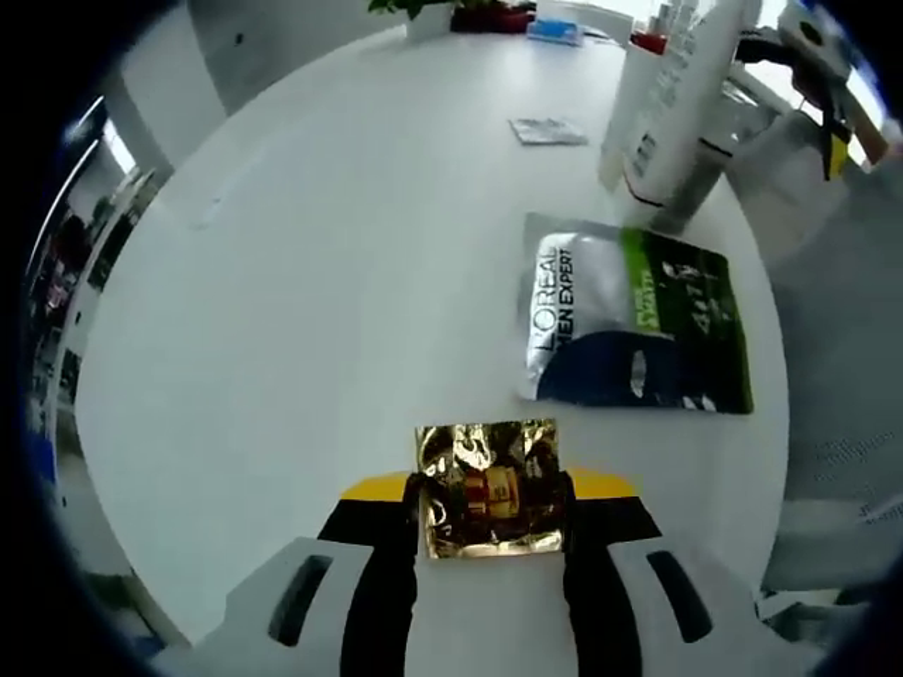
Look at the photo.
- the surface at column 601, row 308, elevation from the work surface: 0 centimeters
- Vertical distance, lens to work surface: 14 centimeters
